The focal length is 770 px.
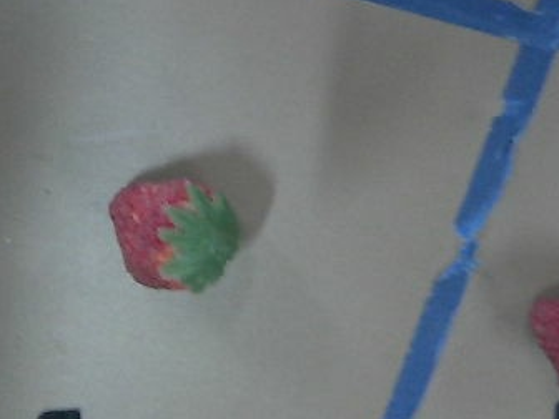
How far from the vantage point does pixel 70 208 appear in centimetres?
23.0

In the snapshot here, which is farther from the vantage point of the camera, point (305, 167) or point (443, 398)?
point (443, 398)

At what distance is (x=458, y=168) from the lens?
0.22 meters

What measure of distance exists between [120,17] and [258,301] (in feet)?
0.30

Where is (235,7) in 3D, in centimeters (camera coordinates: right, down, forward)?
(-1.2, -5.5, 20.8)

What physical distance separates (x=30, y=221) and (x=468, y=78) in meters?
0.13

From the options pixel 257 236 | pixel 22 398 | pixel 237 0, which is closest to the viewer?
pixel 237 0

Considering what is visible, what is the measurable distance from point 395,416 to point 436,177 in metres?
0.08

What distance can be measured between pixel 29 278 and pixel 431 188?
125 millimetres

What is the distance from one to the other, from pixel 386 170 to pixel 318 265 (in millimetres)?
35

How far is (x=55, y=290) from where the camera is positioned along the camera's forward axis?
0.785ft

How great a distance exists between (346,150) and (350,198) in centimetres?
1.4

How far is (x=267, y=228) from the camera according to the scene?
0.749 feet

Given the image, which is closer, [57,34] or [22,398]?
[57,34]

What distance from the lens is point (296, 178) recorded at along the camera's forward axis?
22.3 cm

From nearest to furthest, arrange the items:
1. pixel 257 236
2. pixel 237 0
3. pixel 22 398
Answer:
1. pixel 237 0
2. pixel 257 236
3. pixel 22 398

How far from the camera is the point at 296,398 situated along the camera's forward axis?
0.24m

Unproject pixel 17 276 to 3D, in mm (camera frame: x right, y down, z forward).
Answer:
(-81, 21, 239)

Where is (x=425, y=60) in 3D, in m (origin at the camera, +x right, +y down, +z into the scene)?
(0.040, -0.041, 0.209)

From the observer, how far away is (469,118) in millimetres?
214

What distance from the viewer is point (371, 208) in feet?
0.73

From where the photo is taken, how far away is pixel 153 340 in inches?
9.54

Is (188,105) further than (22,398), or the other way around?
(22,398)
